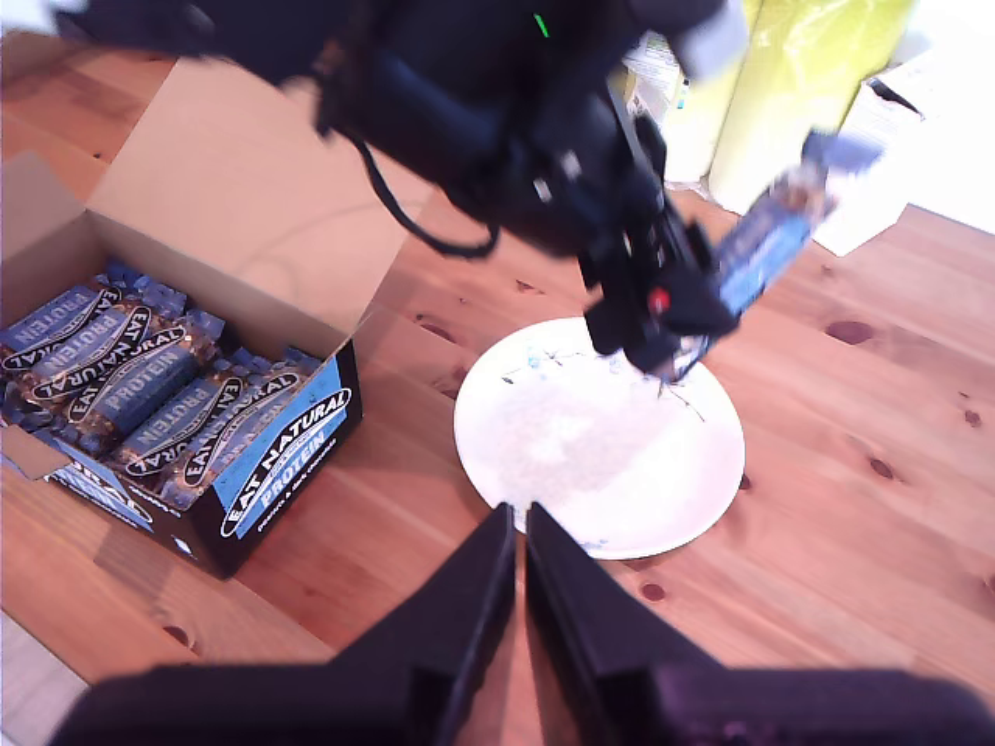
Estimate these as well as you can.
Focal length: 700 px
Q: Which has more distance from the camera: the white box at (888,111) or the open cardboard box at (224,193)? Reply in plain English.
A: Looks like the white box.
